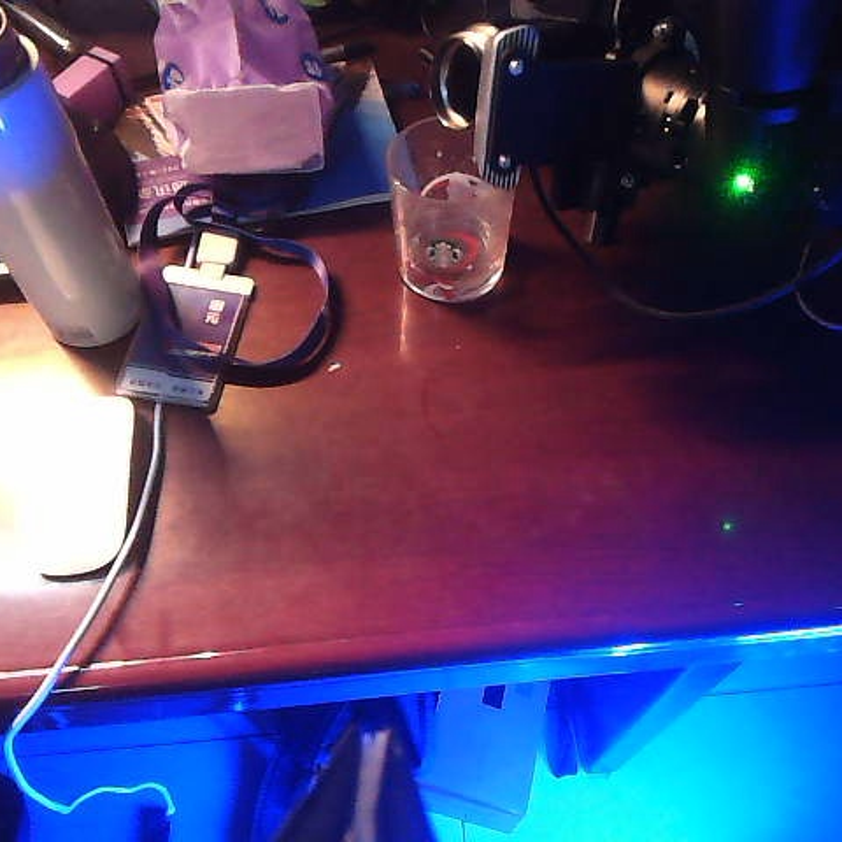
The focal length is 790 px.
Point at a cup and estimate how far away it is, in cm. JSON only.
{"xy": [453, 214], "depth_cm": 46.7}
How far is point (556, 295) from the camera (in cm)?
54.1
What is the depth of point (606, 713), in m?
1.009
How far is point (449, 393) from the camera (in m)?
0.497
